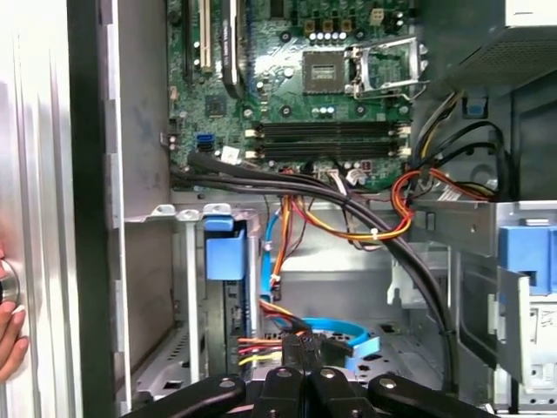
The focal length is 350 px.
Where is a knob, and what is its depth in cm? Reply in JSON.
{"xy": [9, 282], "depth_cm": 37.5}
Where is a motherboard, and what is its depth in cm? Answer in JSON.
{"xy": [283, 84], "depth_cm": 34.8}
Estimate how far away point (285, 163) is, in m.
0.350
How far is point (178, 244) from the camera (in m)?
0.370
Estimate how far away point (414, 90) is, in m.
0.327
